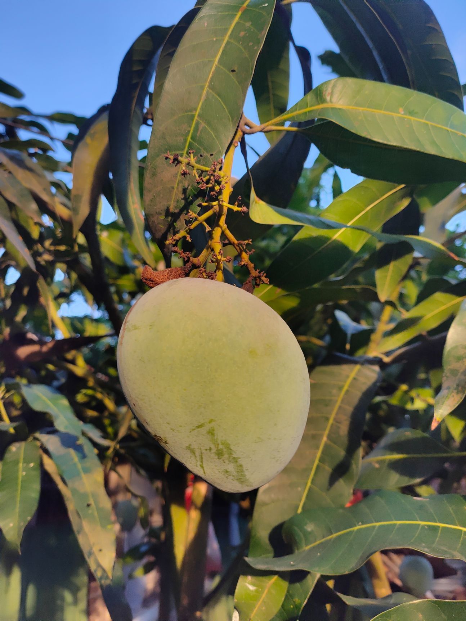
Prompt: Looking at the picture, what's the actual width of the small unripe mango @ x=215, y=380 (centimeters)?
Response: It measures about 7.5cm.

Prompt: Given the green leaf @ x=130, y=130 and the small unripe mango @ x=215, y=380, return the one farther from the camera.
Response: It would be the green leaf.

